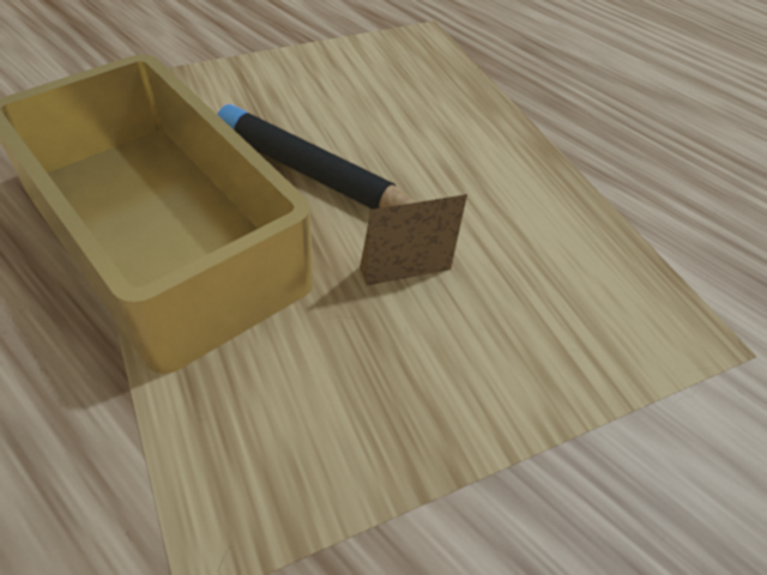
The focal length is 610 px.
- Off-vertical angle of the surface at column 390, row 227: 0 degrees
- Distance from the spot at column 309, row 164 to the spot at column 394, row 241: 8.2 centimeters
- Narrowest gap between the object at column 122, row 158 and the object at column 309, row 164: 1.8 centimeters
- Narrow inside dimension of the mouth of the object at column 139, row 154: 7.1 centimeters
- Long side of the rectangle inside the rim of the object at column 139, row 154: 13.8 centimeters
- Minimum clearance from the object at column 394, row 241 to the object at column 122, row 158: 2.4 centimeters
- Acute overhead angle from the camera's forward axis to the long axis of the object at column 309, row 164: 61 degrees
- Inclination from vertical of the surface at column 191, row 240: 90 degrees
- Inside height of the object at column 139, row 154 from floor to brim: 4.3 centimeters
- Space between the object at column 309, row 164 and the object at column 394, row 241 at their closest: 1.0 centimeters
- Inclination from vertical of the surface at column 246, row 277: 0 degrees
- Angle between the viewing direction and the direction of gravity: 39 degrees
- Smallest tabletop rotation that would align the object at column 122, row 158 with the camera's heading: 44 degrees
